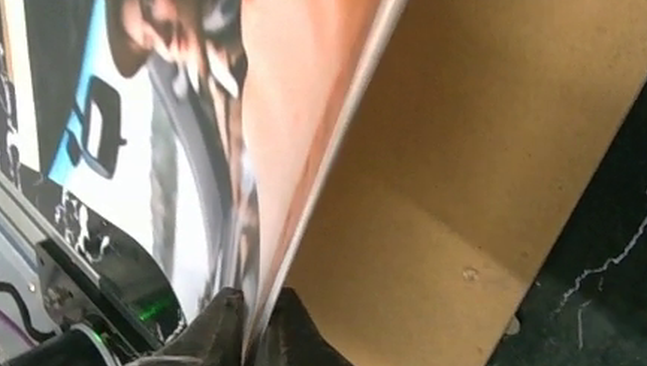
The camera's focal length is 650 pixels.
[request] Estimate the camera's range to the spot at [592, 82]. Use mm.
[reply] It's about 140 millimeters away.
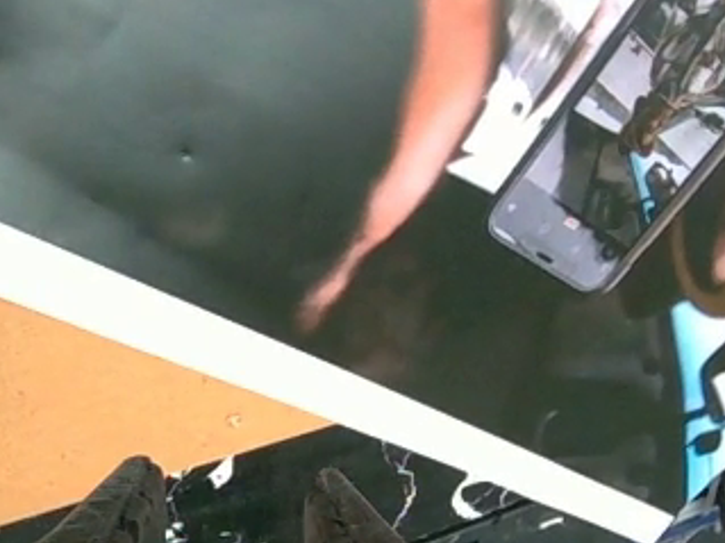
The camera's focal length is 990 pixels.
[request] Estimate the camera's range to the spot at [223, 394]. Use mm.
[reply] It's about 281 millimeters away.
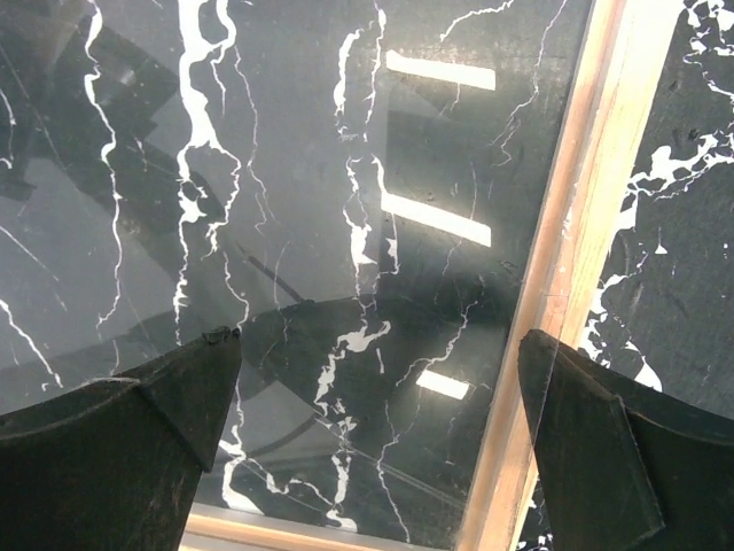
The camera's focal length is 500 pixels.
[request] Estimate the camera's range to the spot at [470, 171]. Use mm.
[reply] It's about 172 millimeters away.
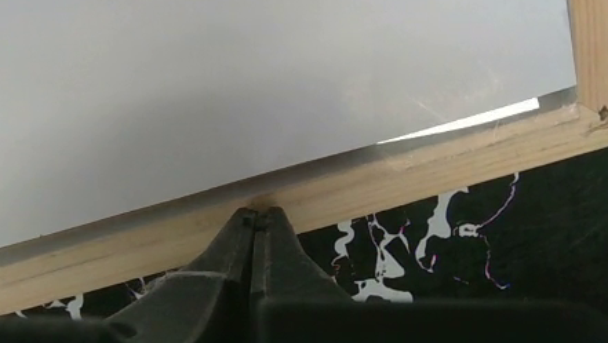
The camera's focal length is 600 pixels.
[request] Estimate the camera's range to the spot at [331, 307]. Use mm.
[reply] It's about 34 millimeters away.
